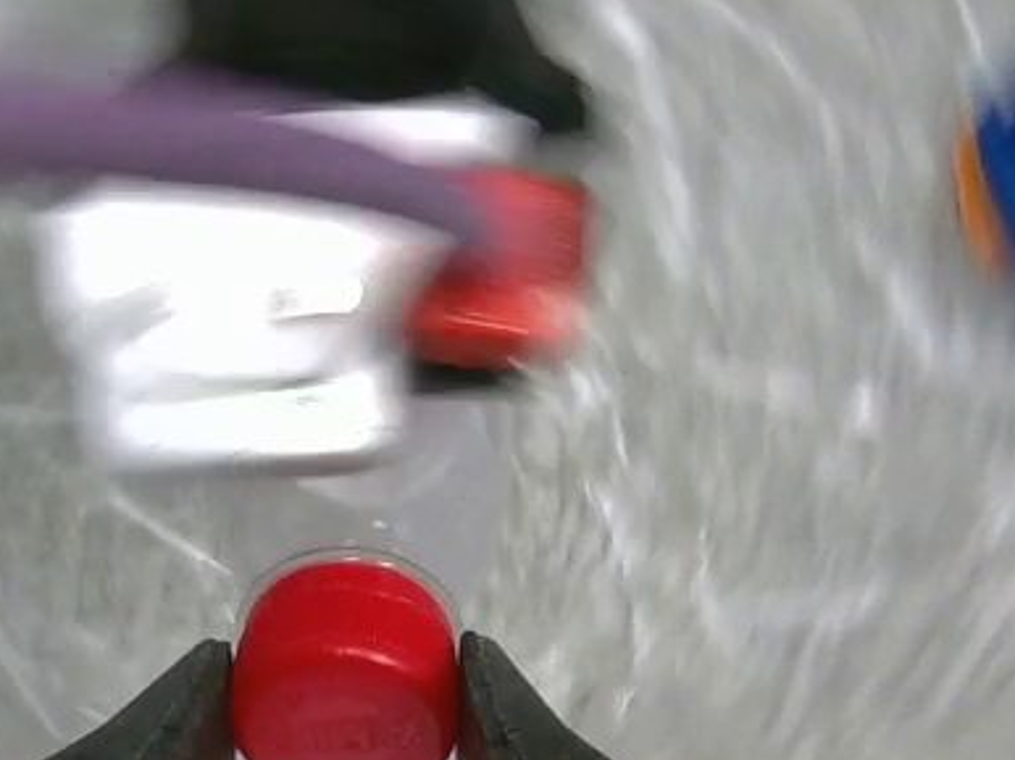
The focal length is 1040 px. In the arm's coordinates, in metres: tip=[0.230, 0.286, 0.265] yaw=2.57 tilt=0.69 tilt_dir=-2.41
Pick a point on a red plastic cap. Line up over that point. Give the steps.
Red plastic cap: at (345, 677)
Spot straight below the gripper: (342, 661)
Gap right in the picture ≈ -0.001 m
Gap up in the picture ≈ 0.002 m
Picture right, in the arm's axes = (cos(yaw), sin(yaw)) = (cos(2.57), sin(2.57)) = (-0.841, 0.541)
Picture up, in the arm's axes = (-sin(yaw), cos(yaw)) = (-0.541, -0.841)
Move = gap right × picture right + gap up × picture up = -0.001 × (-0.841, 0.541) + 0.002 × (-0.541, -0.841) = (0.000, -0.002) m
Goal = tip + move = (0.230, 0.286) + (0.000, -0.002) = (0.230, 0.284) m
Distance to move = √(0.000² + (-0.002)²) = 0.002 m
Already lined up (within 0.02 m)? 0.002 < 0.02, so yes
